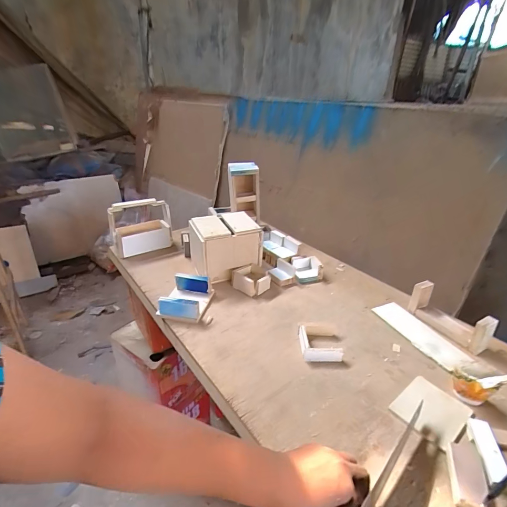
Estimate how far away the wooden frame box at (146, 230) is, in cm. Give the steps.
Edge pixels: (109, 232), (171, 223)
Real size ≈ 19.0 cm
Apparent size = √((171 − 109)² + (232 − 223)²) = 63 px
Focal length ≈ 310 px
Distance from the camera = focal length × real size ÷ apparent size = 310 × 19.0 ÷ 63 = 93.5 cm
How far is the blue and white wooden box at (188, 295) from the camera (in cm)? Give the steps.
Edge pixels: (158, 299), (212, 299)
Real size ≈ 12.4 cm
Apparent size = 212 − 158 = 54 px
Distance from the camera = focal length × real size ÷ apparent size = 310 × 12.4 ÷ 54 = 71.2 cm
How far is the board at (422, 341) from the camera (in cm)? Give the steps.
Edge pixels: (378, 306), (459, 365)
Real size ≈ 21.1 cm
Apparent size = √((459 − 378)² + (365 − 306)²) = 100 px
Distance from the camera = focal length × real size ÷ apparent size = 310 × 21.1 ÷ 100 = 65.4 cm
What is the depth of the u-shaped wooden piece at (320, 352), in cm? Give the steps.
Edge pixels: (300, 349), (343, 349)
Real size ≈ 8.2 cm
Apparent size = 343 − 300 = 43 px
Distance from the camera = focal length × real size ÷ apparent size = 310 × 8.2 ÷ 43 = 59.1 cm
